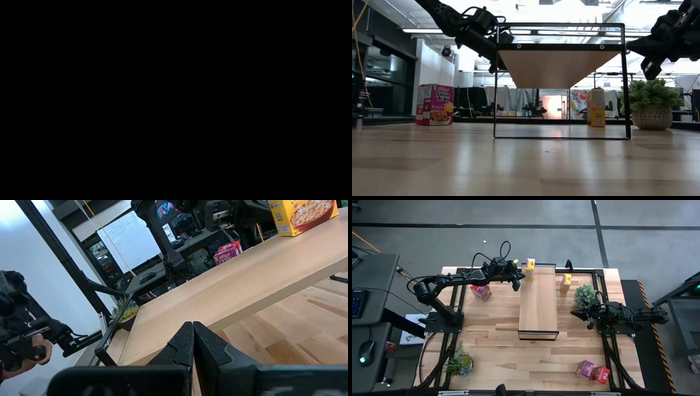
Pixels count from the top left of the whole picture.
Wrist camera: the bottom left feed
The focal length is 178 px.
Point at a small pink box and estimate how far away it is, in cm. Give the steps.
Position in the image: (228, 252)
Edge pixels: (213, 258), (240, 245)
Apparent size = sqrt((240 - 213)^2 + (258 - 245)^2) = 30 px
Physical size: about 10.0 cm
Distance = focal length * physical size / apparent size = 178 * 10.0 / 30 = 59.3 cm
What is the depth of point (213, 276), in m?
0.308
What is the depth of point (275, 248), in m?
0.277
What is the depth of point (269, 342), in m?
0.314
